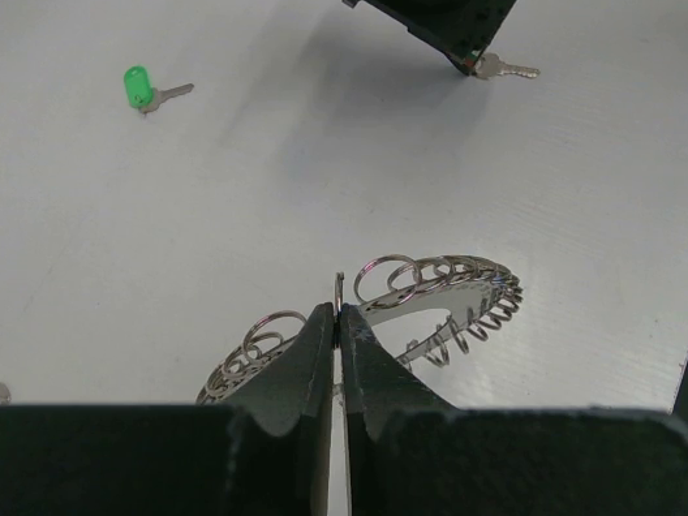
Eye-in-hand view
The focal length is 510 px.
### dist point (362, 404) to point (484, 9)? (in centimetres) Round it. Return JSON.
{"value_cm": 30}

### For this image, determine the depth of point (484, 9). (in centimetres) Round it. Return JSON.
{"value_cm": 31}

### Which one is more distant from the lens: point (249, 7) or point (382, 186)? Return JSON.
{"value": "point (249, 7)"}

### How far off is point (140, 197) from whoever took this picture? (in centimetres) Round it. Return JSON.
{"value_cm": 42}

